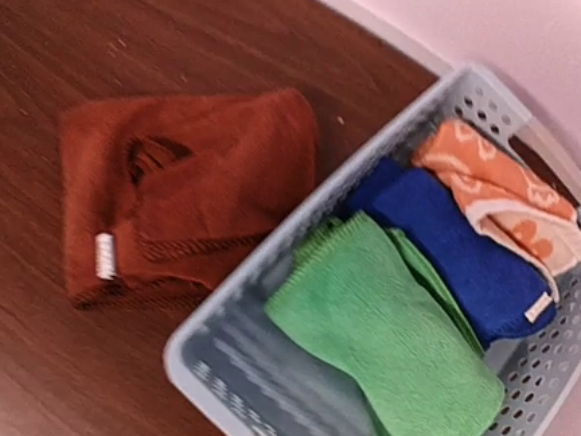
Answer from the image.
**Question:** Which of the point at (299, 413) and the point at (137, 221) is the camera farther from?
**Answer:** the point at (299, 413)

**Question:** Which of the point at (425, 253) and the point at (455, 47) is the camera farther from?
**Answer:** the point at (455, 47)

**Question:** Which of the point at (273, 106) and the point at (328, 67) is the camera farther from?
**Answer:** the point at (328, 67)

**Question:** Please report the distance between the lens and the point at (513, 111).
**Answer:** 30.1 cm

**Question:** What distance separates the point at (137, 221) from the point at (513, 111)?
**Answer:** 26.6 cm

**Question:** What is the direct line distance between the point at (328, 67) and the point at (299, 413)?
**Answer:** 27.9 cm

